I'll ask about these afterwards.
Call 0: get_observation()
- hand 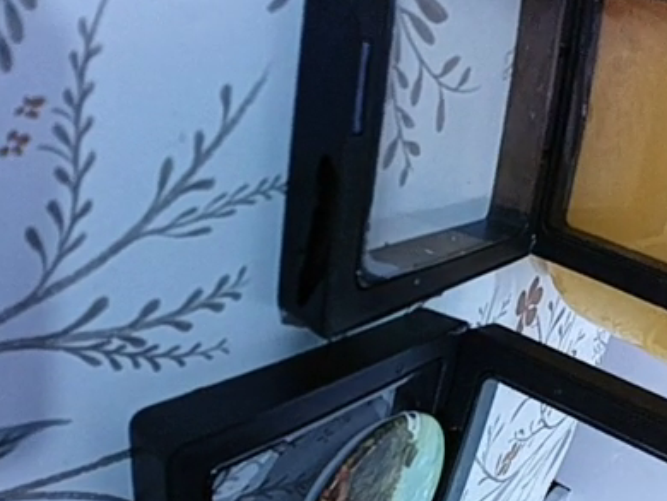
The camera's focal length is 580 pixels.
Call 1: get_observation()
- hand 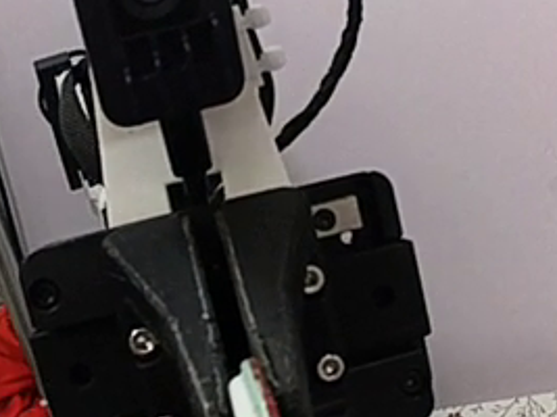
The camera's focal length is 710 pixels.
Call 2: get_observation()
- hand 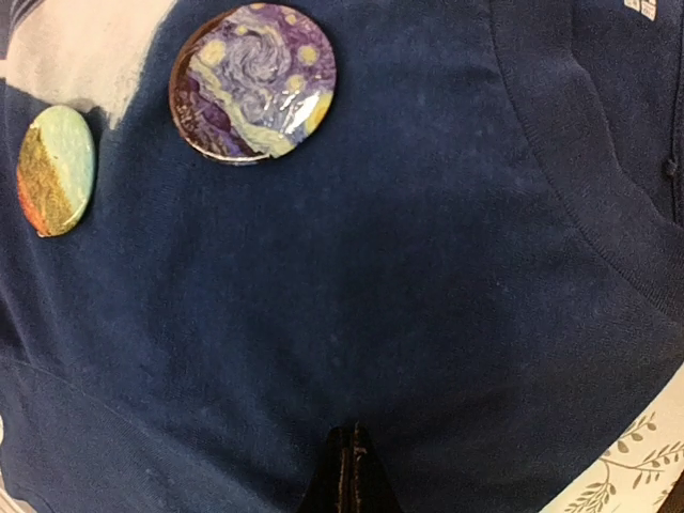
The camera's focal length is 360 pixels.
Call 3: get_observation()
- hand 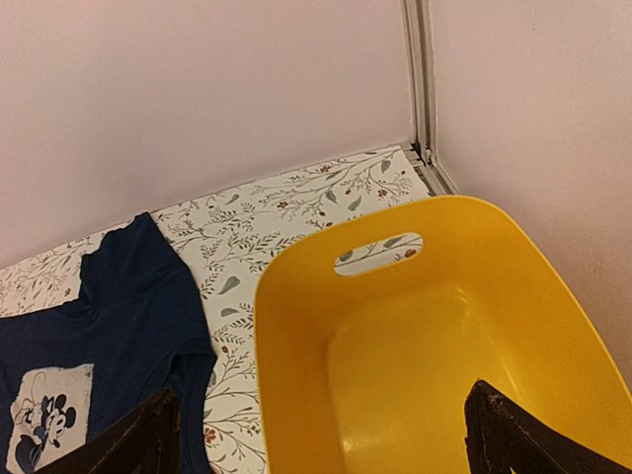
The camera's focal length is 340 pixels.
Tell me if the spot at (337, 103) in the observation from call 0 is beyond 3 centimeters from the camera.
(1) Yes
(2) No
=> 1
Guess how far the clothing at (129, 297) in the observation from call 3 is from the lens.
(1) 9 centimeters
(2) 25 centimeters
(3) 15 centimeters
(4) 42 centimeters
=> 4
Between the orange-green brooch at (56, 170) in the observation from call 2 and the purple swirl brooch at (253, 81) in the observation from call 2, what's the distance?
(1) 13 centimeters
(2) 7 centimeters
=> 2
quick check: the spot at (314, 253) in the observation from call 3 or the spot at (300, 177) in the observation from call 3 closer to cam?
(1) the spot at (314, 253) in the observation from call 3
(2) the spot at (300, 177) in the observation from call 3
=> 1
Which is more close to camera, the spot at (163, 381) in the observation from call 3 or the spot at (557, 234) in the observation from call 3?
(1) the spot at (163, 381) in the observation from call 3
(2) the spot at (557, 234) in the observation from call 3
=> 2
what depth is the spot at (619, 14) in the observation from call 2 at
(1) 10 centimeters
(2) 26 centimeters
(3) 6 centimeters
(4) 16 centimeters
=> 3
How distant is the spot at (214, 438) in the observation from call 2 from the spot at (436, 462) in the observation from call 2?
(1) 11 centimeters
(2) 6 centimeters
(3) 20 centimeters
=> 2
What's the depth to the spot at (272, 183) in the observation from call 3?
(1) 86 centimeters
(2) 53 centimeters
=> 2
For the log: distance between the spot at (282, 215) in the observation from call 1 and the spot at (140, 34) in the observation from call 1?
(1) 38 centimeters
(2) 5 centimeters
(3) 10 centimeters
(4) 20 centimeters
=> 2
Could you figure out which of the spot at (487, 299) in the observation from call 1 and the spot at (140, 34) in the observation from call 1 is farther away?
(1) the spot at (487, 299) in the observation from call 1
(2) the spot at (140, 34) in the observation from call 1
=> 1
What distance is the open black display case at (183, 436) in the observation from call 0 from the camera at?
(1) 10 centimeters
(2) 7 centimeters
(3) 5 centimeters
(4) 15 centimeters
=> 2
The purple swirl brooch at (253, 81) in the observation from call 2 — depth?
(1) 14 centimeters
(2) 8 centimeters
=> 2
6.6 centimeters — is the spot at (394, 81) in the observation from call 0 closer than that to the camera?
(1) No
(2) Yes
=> 1
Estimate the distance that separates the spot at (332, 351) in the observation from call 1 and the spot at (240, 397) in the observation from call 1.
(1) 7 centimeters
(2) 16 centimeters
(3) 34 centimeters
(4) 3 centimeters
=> 1
